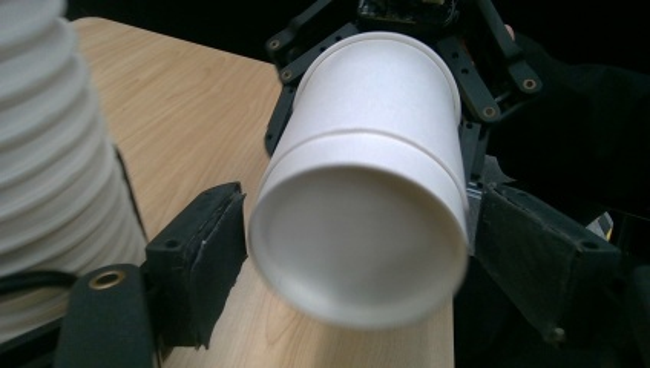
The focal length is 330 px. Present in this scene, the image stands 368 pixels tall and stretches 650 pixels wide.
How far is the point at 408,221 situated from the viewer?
0.091m

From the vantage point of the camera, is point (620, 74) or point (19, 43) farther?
point (620, 74)

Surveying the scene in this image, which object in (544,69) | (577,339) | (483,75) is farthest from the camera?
(544,69)

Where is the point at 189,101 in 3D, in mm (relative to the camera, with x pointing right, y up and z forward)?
(-170, 103, 413)

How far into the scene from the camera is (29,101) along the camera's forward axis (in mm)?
96

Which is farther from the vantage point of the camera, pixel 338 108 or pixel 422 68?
pixel 422 68

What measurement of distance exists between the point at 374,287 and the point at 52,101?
0.115m

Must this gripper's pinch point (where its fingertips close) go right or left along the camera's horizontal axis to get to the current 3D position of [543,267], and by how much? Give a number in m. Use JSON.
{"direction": "right", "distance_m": 0.035}

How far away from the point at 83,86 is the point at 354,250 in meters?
0.109

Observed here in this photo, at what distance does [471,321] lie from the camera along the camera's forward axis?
11.49 inches

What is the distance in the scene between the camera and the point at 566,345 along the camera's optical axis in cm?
6.7

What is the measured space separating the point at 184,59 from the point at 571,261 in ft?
1.749

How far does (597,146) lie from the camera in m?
0.289

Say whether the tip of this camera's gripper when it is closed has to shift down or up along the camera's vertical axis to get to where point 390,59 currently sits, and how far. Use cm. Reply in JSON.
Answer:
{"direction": "up", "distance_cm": 5.4}

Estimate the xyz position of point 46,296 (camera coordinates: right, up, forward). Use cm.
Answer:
(-10.9, -4.4, 12.9)

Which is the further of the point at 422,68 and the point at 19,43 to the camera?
the point at 422,68

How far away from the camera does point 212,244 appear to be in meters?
0.076

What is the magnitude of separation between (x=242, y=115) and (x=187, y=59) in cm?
16.1

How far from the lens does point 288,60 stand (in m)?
0.179

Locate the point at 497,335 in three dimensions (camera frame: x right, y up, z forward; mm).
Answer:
(146, -128, 281)

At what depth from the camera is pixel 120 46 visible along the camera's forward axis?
481mm

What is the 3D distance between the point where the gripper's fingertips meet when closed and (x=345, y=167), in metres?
0.031

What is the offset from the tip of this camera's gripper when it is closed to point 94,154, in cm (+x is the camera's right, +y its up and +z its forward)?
(-9.7, 1.9, 1.1)

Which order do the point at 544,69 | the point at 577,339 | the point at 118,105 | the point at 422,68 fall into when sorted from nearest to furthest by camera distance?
the point at 577,339, the point at 422,68, the point at 544,69, the point at 118,105

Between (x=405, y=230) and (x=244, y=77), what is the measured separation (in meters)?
0.441

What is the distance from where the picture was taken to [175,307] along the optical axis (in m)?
0.069
